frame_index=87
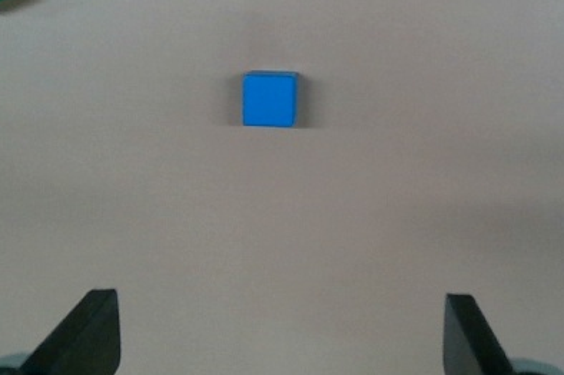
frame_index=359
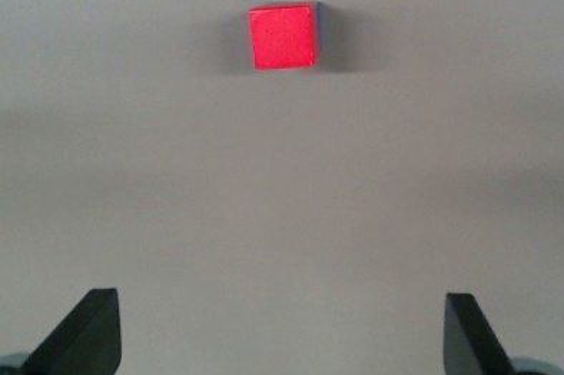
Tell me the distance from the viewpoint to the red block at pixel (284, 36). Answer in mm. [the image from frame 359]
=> 445 millimetres
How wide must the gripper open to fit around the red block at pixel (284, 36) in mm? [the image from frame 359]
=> 53 millimetres
